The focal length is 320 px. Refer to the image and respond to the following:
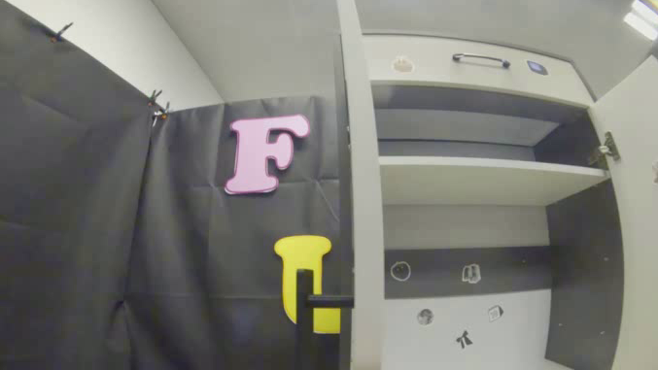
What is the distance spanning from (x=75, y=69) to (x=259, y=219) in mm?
334

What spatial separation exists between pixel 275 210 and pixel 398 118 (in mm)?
194

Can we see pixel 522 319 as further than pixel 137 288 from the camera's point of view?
No

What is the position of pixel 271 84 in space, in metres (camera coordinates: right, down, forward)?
(-0.201, -0.427, 1.086)

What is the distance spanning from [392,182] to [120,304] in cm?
33.4

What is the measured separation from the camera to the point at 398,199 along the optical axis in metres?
0.254

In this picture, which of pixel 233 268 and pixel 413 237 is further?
pixel 233 268

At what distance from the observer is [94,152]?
299 mm

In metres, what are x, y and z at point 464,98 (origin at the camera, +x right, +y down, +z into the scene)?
(0.101, -0.078, 0.214)

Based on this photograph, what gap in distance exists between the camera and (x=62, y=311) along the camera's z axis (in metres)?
0.204

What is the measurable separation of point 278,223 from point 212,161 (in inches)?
5.26

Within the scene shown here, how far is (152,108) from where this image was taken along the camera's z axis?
0.433 metres

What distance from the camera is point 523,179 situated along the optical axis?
196 millimetres

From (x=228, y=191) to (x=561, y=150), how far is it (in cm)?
37.3

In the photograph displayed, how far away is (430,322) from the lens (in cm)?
23.7

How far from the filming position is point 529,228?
0.851 ft

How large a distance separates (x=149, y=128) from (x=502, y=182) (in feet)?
1.478

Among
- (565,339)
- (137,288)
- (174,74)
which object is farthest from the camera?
(174,74)

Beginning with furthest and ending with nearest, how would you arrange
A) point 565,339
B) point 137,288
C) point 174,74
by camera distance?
1. point 174,74
2. point 137,288
3. point 565,339

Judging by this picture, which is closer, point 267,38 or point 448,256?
point 448,256

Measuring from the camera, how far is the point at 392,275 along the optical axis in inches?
9.88

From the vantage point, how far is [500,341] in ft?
0.745

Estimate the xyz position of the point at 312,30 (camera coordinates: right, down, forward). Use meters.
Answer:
(-0.039, -0.540, 0.841)
